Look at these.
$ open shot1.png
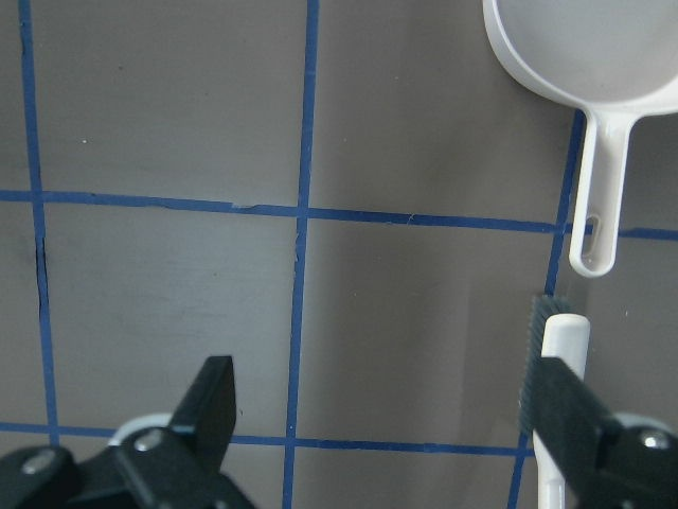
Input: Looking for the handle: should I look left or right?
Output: right
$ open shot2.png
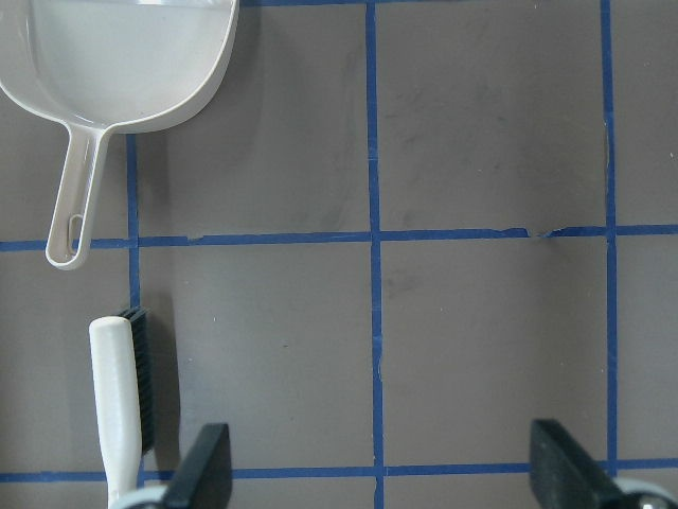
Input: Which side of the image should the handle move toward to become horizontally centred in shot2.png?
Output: right
